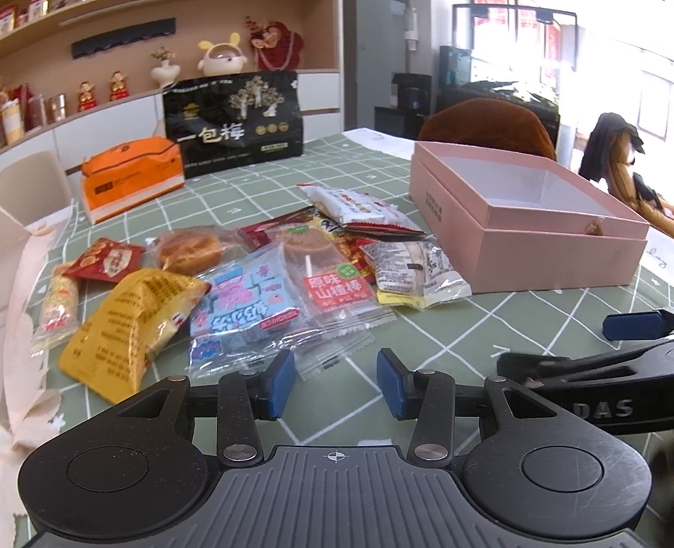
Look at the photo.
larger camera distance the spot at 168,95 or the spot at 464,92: spot at 464,92
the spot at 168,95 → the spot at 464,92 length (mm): 2091
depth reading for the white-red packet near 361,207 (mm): 266
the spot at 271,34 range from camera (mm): 1239
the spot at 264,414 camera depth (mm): 92
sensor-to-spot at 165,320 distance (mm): 167
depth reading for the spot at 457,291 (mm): 201
